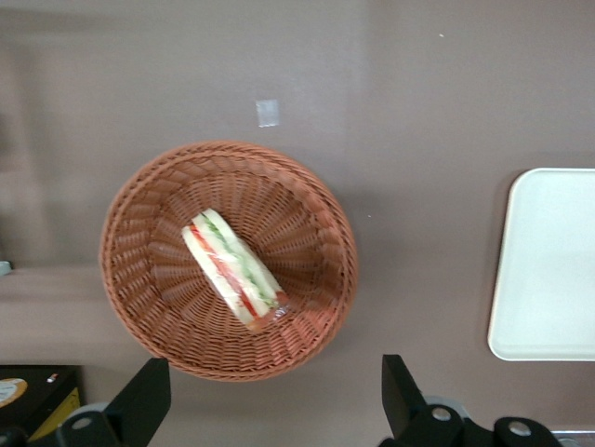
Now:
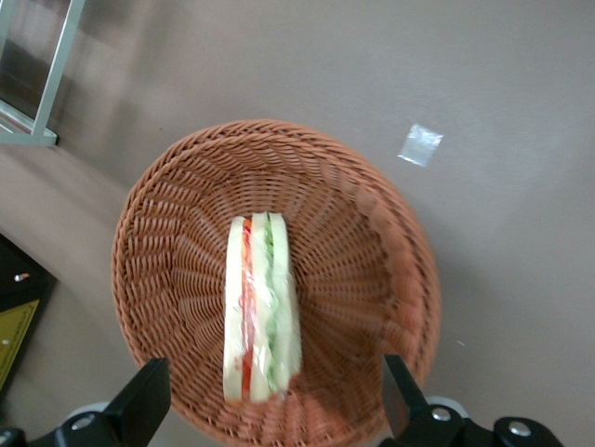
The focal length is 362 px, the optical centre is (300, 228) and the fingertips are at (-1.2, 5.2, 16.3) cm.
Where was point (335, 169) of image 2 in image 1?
[224, 158]
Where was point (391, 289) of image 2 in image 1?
[307, 210]
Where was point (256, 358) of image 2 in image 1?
[248, 293]
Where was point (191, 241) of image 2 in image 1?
[163, 266]
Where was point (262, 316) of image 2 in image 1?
[237, 270]
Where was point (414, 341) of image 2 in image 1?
[335, 229]
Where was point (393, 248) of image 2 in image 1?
[290, 183]
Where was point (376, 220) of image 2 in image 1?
[271, 174]
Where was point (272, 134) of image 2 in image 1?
[172, 160]
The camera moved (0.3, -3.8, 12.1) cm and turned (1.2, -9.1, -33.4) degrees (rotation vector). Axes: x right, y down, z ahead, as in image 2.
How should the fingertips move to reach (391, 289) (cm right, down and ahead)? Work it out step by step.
Same point in image 1: (307, 210)
Lens distortion: small
With the camera's turn undone = (307, 210) rotated by (-1.2, 9.1, 33.4) degrees = (369, 240)
Parallax in y = 240 − 289 = -49 px
Pixels from centre = 240 − 228 = 12 px
Depth = (focal length × move down − pixels from centre × move ahead) ÷ parallax = (362 × (-3.8) − 12 × 12.1) ÷ (-49) = (-1375.6 − 145.2) ÷ (-49) = -1520.8 ÷ (-49) = 31.0 cm
Right of the camera = (x − centre x) × depth ÷ focal length = (391 − 300) × 31.0 ÷ 362 = 7.8 cm
Down from the camera = (y − centre y) × depth ÷ focal length = (289 − 228) × 31.0 ÷ 362 = 5.2 cm
Offset = (right, down, depth) − fingertips = (7.8, 5.2, 31.0) − (-1.2, 5.2, 16.3) = (9.0, 0.0, 14.7) cm
Between the fingers? no
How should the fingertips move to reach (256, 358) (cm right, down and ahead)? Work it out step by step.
Same point in image 1: (248, 293)
Lens distortion: small
With the camera's turn undone = (248, 293) rotated by (-1.2, 9.1, 33.4) degrees = (274, 277)
Parallax in y = 277 − 358 = -81 px
Pixels from centre = 277 − 228 = 49 px
Depth = (focal length × move down − pixels from centre × move ahead) ÷ parallax = (362 × (-3.8) − 49 × 12.1) ÷ (-81) = (-1375.6 − 592.9) ÷ (-81) = -1968.5 ÷ (-81) = 24.3 cm
Right of the camera = (x − centre x) × depth ÷ focal length = (256 − 300) × 24.3 ÷ 362 = -3.0 cm
Down from the camera = (y − centre y) × depth ÷ focal length = (358 − 228) × 24.3 ÷ 362 = 8.7 cm
Offset = (right, down, depth) − fingertips = (-3.0, 8.7, 24.3) − (-1.2, 5.2, 16.3) = (-1.8, 3.5, 8.0) cm
Between the fingers? no
